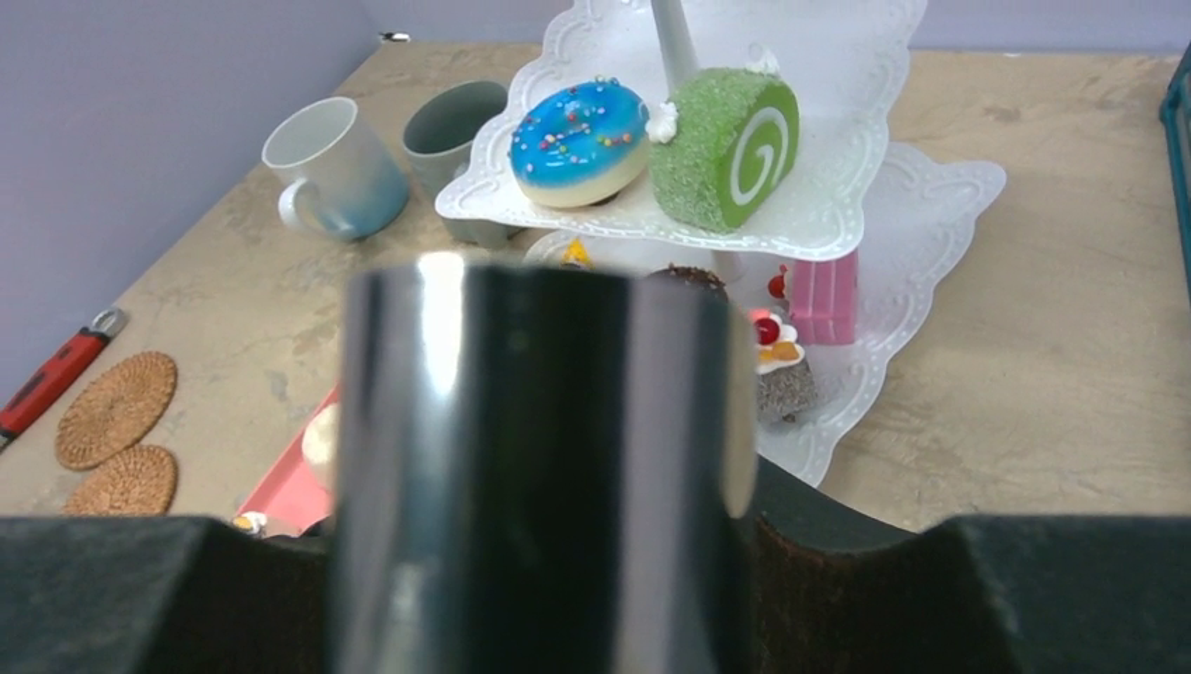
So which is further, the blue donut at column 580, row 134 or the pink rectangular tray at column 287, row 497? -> the pink rectangular tray
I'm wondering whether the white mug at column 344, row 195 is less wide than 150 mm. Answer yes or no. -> yes
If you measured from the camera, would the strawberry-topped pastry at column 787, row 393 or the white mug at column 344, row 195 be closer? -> the strawberry-topped pastry
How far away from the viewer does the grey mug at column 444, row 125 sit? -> 483 mm
